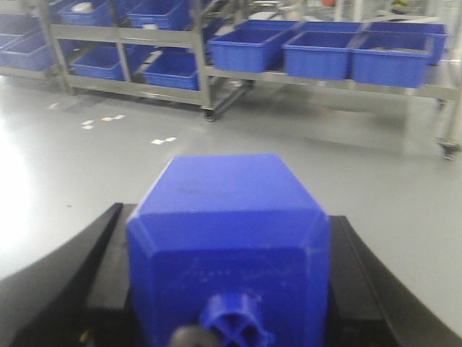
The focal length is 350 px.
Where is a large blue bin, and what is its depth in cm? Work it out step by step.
Position in the image: (228, 245)
Endpoints: (128, 250), (328, 250)
Size in pixels = 328 - 128 = 200 px
True size ~ 4.5 cm
Distance = focal length * true size / size in pixels = 350 * 4.5 / 200 = 7.9 cm
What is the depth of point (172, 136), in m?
2.322
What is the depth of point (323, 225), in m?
0.080
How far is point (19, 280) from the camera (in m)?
0.077
